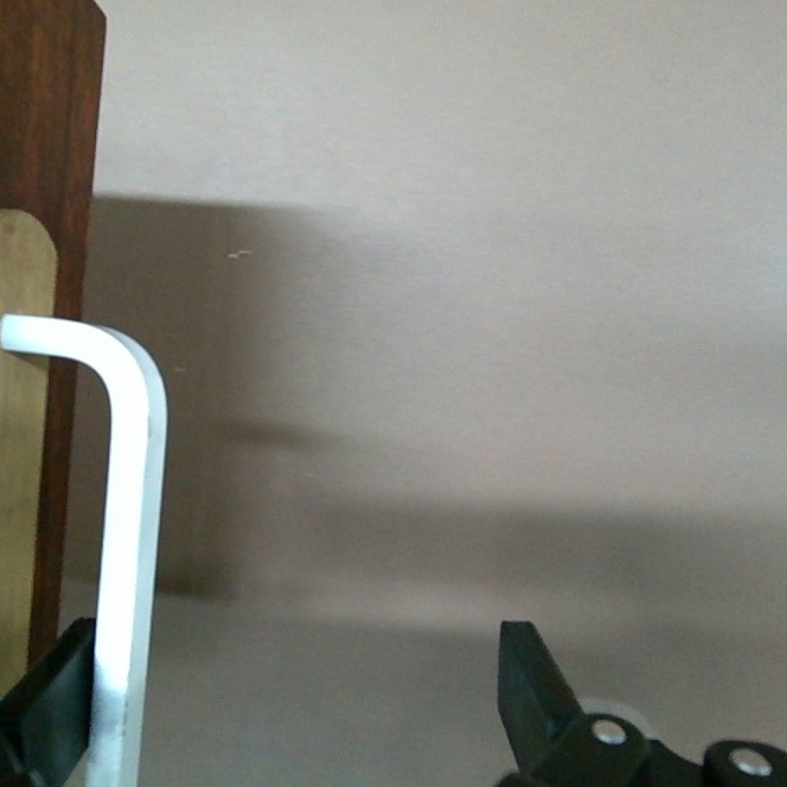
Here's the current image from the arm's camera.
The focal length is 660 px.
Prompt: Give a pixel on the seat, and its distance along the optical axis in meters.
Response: No seat in this image

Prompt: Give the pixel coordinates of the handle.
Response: (130, 518)

